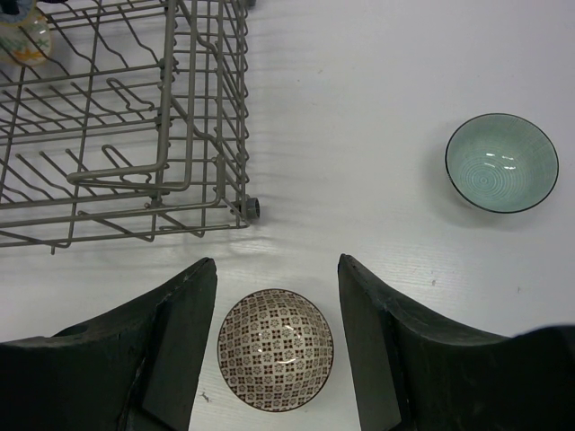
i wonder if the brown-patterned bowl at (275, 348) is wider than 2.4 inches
Yep

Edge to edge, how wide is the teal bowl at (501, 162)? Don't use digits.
Four inches

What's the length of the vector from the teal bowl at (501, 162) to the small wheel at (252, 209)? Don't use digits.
Eleven inches

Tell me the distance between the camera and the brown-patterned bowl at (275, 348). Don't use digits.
Sixteen inches

